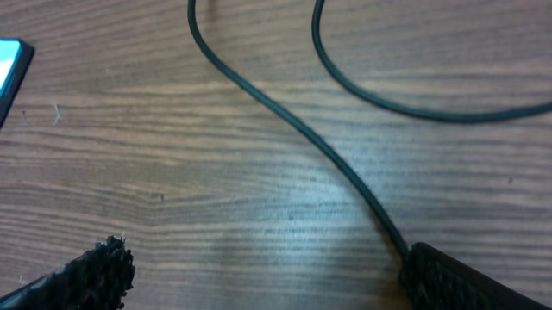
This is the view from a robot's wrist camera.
Ignoring sideways offset, the phone at (15, 51) is ahead of the fingertips along the gripper's pointing direction by 0.161 metres.
To line the gripper up with the phone at (15, 51), it needs to move 0.206 metres to the left.
The gripper's vertical error to the phone at (15, 51), expressed in its own frame, is 0.054 metres up.
